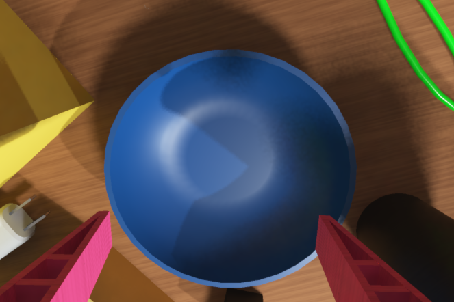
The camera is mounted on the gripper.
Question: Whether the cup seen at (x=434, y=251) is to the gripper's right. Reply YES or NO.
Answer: YES.

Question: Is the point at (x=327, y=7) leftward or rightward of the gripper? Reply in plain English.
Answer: The point at (x=327, y=7)? right.

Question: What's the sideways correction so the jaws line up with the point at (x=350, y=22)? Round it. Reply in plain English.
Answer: My estimate is 0.07 meters to the right.

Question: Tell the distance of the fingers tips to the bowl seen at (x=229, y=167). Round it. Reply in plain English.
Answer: 0.09 meters away.

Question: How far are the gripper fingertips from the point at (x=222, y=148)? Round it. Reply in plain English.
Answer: 0.09 meters.

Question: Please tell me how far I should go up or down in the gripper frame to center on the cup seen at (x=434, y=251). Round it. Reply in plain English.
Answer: Jog 0.02 meters down.

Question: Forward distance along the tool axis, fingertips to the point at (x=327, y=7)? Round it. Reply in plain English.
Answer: 0.09 meters.

